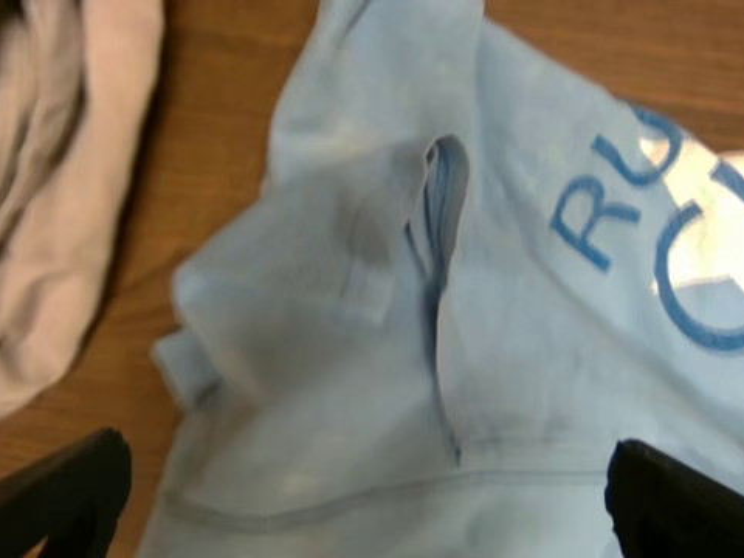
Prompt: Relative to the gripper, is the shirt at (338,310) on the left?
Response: yes

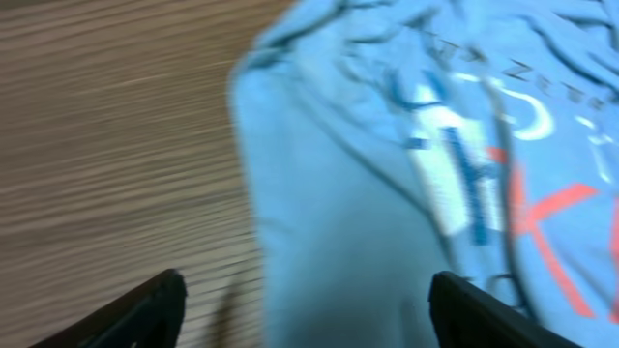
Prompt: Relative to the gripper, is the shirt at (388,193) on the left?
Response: no

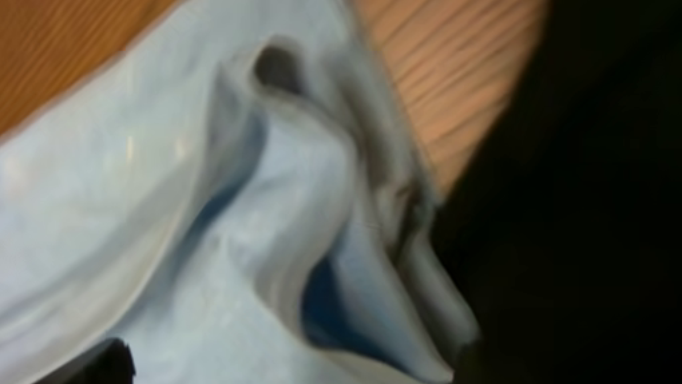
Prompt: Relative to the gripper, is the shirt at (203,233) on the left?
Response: yes

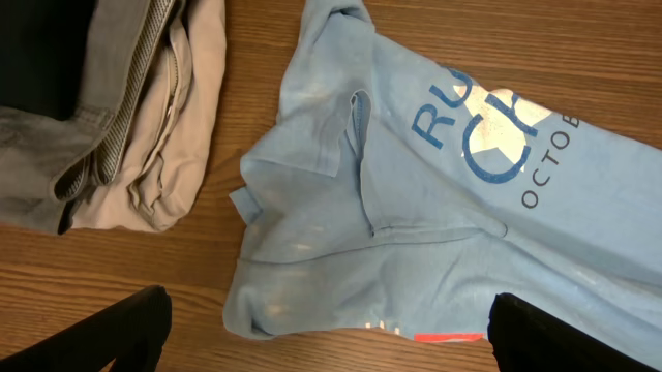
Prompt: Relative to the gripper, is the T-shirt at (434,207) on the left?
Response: no

